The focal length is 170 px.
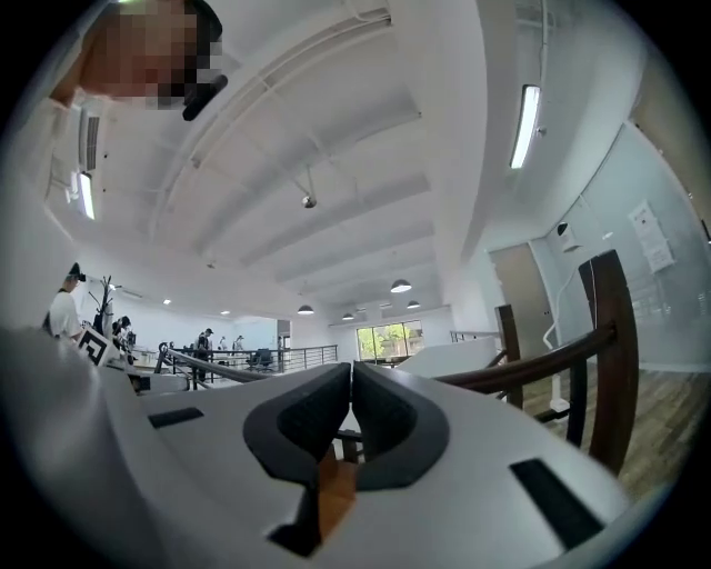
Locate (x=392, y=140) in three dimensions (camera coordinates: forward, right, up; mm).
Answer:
(2041, 572, 2093)

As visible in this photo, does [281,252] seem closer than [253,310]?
Yes

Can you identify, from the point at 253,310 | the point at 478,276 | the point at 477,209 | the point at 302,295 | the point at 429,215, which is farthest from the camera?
the point at 302,295

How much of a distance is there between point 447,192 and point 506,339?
1936mm

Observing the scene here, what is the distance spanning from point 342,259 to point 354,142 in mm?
3338

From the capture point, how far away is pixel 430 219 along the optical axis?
12.098 feet

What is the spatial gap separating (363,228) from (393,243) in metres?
1.036

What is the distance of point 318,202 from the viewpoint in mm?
3110

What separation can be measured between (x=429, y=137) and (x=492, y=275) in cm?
241.5

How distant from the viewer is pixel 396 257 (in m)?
5.106

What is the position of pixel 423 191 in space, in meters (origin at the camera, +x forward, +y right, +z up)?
(2.833, 1.317, 1.692)

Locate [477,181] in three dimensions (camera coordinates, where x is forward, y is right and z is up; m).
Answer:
(1.062, 0.994, 0.804)

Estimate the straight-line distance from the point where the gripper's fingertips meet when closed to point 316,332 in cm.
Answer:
711.8

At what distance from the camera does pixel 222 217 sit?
2.896 m

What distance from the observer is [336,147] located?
6.516 ft

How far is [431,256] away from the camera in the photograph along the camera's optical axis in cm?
517.1

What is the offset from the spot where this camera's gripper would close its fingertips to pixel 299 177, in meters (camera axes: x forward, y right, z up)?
(2.273, -0.877, 1.720)

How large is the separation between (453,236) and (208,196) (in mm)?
4360

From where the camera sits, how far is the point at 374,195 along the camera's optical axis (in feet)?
10.047

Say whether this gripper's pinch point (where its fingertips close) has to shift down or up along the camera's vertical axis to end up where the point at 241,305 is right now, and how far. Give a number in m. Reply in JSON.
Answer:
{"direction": "down", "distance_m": 0.770}

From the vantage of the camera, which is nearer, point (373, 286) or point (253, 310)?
point (253, 310)

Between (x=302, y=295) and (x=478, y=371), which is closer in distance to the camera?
(x=478, y=371)

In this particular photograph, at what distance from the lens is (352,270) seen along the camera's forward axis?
5.673 metres

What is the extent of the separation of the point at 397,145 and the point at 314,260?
377.1cm

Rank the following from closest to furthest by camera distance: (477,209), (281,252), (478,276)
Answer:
(477,209) → (478,276) → (281,252)

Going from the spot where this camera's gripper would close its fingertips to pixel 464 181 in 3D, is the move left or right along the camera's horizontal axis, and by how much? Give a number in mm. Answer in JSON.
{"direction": "right", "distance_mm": 1057}

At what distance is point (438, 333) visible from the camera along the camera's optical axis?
5.933 m
